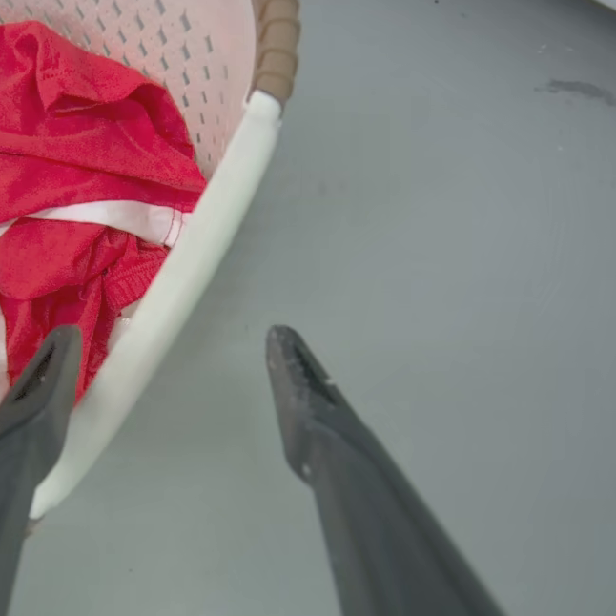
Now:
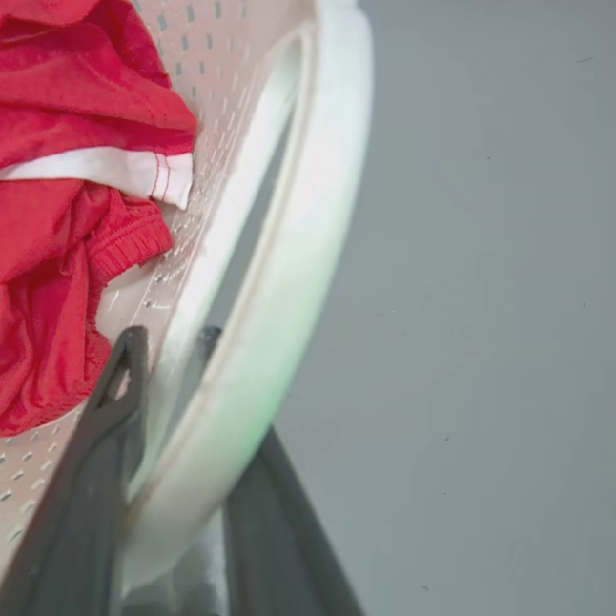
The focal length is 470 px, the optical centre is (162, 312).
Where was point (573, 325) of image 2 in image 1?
out of view
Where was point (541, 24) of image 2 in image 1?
out of view
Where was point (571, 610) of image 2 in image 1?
out of view
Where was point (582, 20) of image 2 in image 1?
out of view
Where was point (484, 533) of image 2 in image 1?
out of view
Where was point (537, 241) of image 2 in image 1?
out of view
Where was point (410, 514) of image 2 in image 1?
out of view
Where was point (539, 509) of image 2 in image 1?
out of view
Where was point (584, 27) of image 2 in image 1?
out of view
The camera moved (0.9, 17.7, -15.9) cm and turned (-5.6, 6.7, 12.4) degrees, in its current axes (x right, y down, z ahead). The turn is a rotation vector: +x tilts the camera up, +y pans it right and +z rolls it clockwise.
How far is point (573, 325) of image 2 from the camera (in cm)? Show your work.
Same point in image 1: out of view, so can't triangulate
Estimated depth ≈ 38.3 cm
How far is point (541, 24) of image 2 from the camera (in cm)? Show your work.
Same point in image 1: out of view, so can't triangulate
Estimated depth ≈ 40.5 cm
